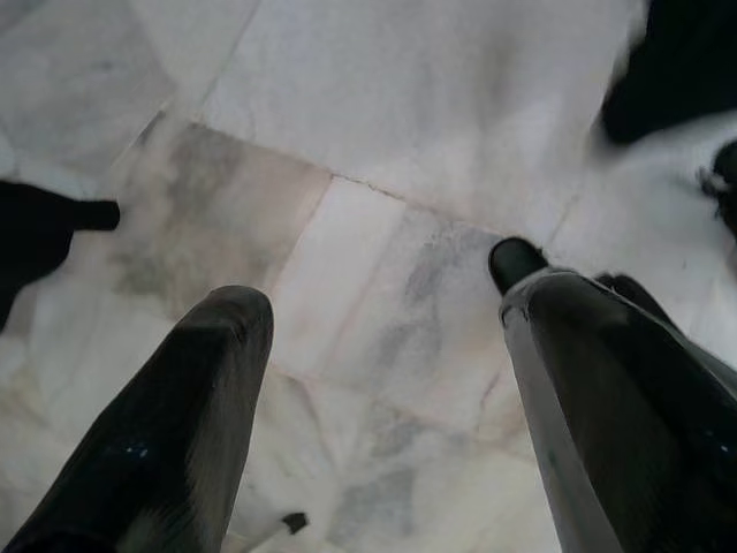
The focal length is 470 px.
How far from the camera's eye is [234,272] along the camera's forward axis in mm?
683

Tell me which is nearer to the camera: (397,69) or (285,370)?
(397,69)

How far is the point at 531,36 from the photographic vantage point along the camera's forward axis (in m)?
0.575

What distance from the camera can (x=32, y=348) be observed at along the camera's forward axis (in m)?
0.844

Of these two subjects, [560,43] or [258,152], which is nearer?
[560,43]

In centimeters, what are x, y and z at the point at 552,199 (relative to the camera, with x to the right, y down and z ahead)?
(22.7, -9.7, 59.0)

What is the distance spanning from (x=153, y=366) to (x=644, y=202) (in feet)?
2.080

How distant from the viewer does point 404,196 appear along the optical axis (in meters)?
0.632

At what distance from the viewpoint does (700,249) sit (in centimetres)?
57.0

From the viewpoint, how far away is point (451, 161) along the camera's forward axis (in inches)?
24.29

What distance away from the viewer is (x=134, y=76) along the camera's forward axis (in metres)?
0.697

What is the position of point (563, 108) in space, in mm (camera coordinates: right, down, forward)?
(236, -208, 577)

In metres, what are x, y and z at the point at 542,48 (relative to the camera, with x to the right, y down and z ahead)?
(0.210, -0.281, 0.573)

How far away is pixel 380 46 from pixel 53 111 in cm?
55.5

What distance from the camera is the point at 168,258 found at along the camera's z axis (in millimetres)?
711

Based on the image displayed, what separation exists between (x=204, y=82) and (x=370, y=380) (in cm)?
49.1

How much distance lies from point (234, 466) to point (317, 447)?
649 millimetres

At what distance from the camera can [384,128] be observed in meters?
0.626

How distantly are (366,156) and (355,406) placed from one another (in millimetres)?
349

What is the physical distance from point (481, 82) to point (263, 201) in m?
0.338

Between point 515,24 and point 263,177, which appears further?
point 263,177
